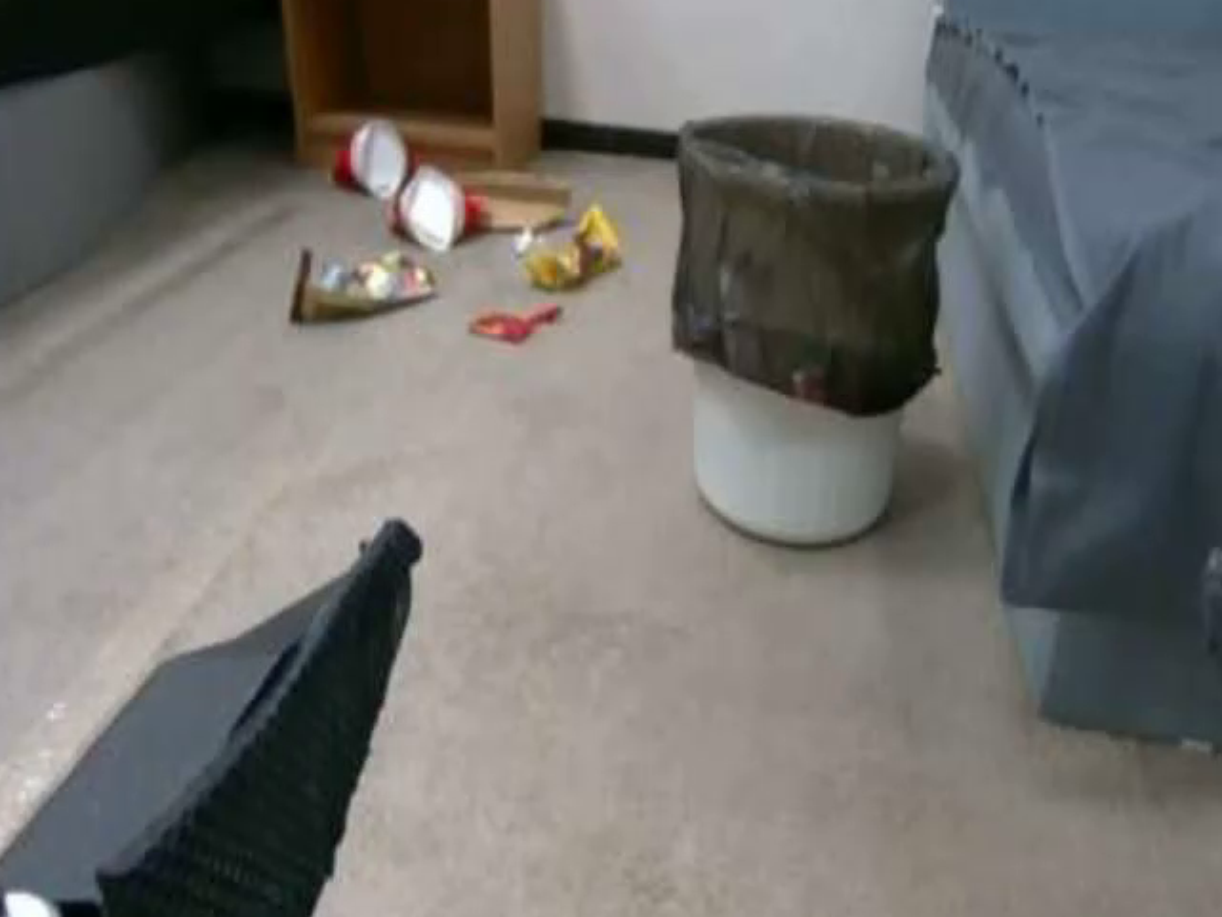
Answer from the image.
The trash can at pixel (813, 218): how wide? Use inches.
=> 9.1 in
